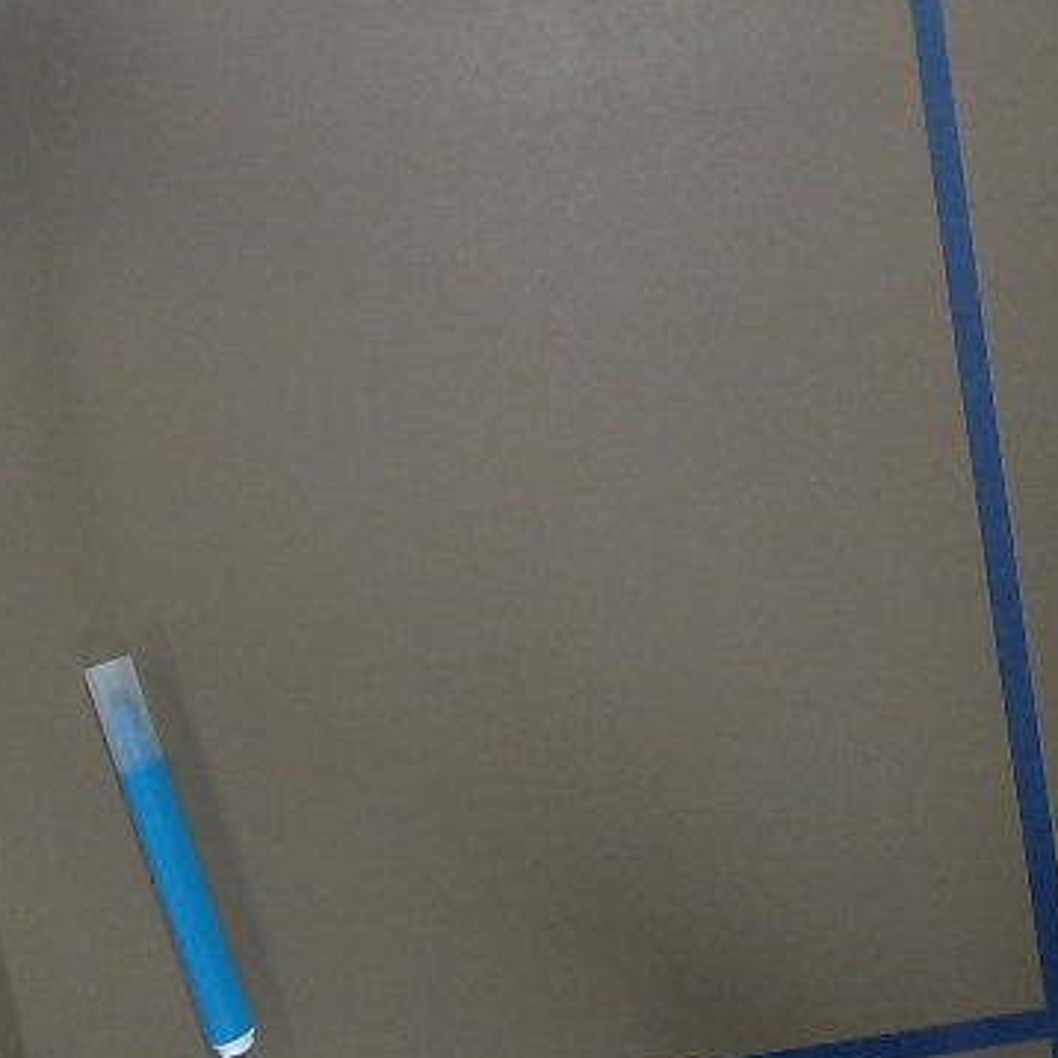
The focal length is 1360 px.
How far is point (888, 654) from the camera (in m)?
0.441
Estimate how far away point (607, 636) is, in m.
0.440
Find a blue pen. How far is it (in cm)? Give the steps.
Pixel: (116, 690)
Edge pixels: (105, 662), (238, 1053)
Span in the image = √((238 − 105)² + (1053 − 662)²) = 413 px
Real span ≈ 13.2 cm
Depth = focal length × real span / span in the image = 1360 × 13.2 / 413 = 43.5 cm
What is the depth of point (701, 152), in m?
0.435
